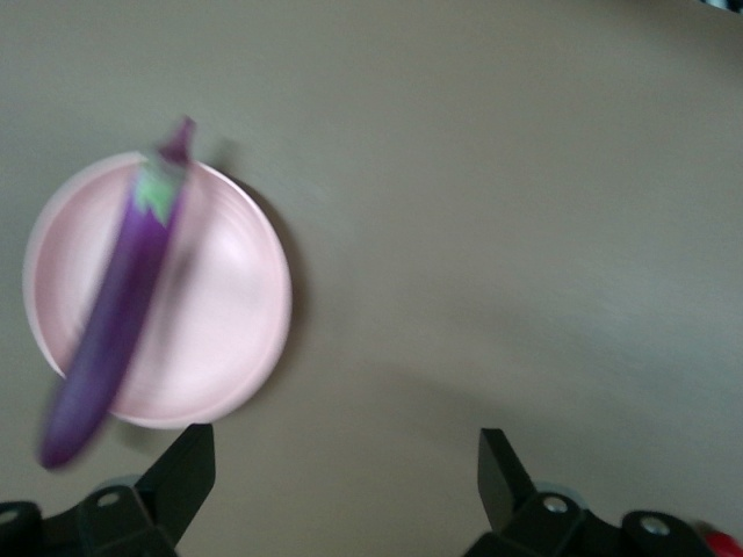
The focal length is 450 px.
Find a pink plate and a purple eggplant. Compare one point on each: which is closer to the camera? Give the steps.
Pink plate: pixel (213, 339), depth ≈ 34.4 cm
Purple eggplant: pixel (96, 370), depth ≈ 29.4 cm
Comparison: 29.4 < 34.4
Closer to the camera: purple eggplant
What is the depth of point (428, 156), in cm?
33.1
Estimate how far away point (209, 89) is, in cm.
33.9
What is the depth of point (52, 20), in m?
0.343
